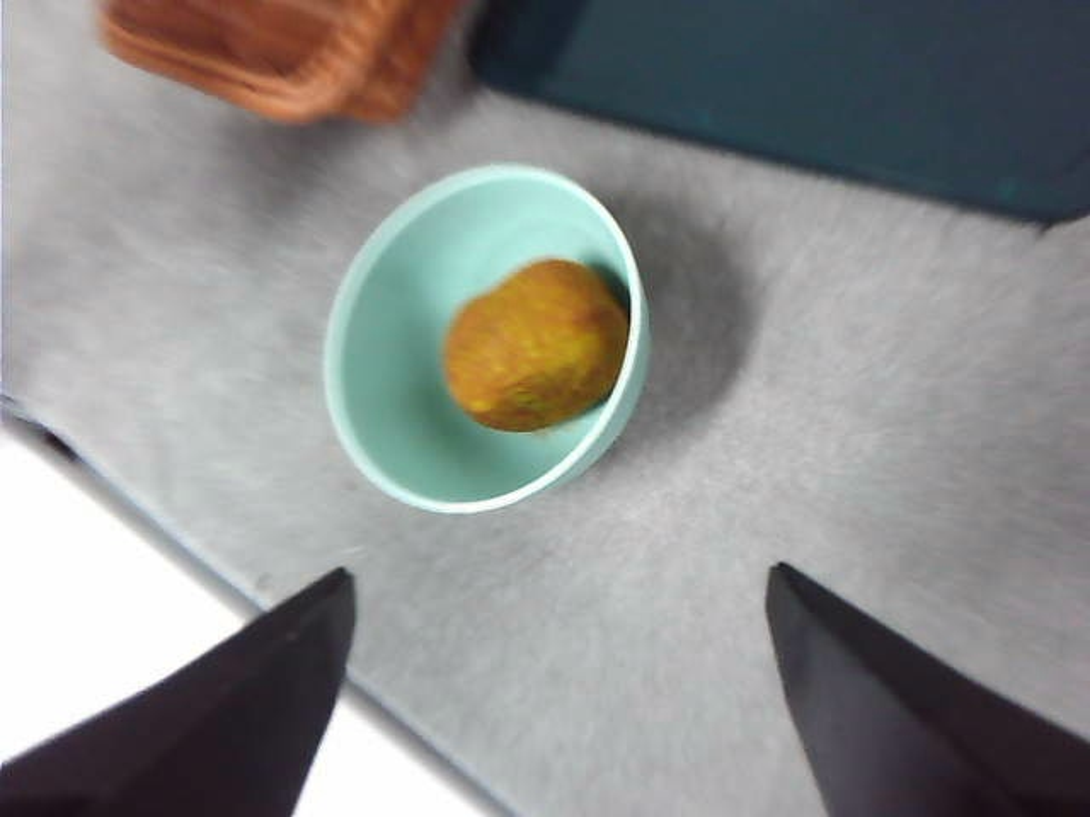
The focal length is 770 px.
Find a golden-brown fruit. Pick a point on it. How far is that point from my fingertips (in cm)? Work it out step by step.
Where the fingertips would meet: pixel (564, 590), depth ≈ 12.3 cm
Golden-brown fruit: pixel (535, 348), depth ≈ 25.9 cm
Forward = object depth - fingertip depth = 25.9 - 12.3 = 13.6 cm
Right of the fingertips ≈ -0.9 cm
Down from the fingertips ≈ -4.9 cm
Straight-line distance = √(forward² + right² + down²) = √(13.6² + (-0.9)² + (-4.9)²) = 14.5 cm
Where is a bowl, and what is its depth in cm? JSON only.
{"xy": [482, 222], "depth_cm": 28.7}
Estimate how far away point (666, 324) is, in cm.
28.9
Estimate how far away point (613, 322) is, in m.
0.263
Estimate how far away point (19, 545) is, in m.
0.417
